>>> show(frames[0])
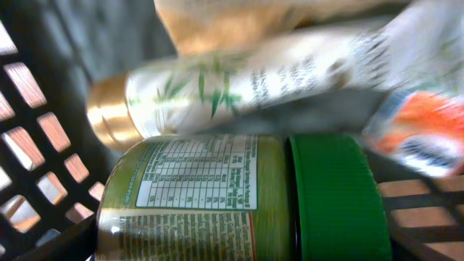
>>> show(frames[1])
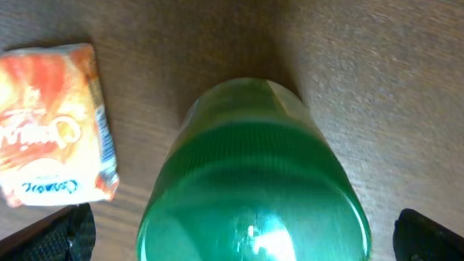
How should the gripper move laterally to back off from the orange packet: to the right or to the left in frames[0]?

Left

